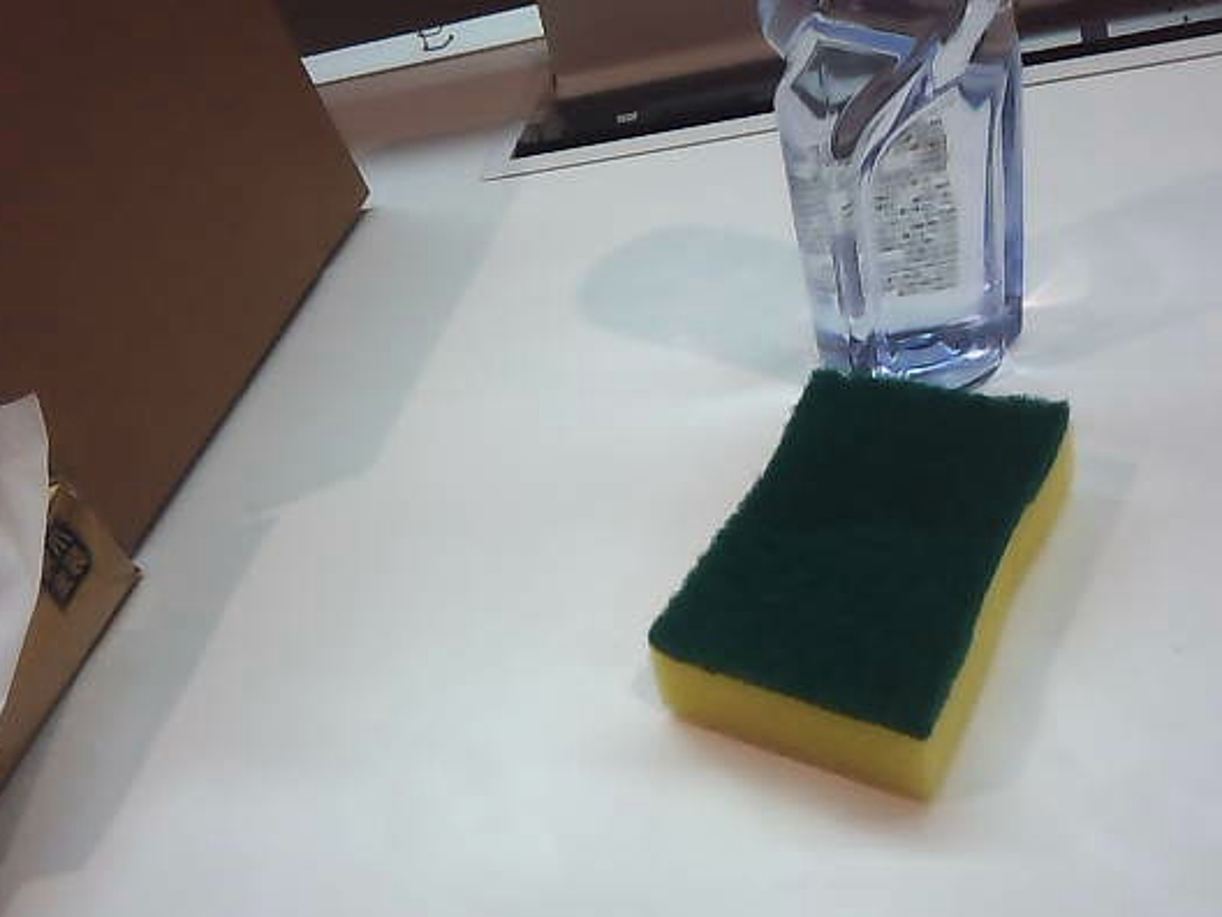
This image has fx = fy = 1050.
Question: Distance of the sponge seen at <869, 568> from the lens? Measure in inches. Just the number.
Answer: 9.7

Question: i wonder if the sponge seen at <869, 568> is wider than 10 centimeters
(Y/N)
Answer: N

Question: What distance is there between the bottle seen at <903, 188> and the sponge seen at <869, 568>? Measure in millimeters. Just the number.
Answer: 99

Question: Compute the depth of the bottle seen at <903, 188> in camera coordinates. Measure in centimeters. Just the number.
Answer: 26.8

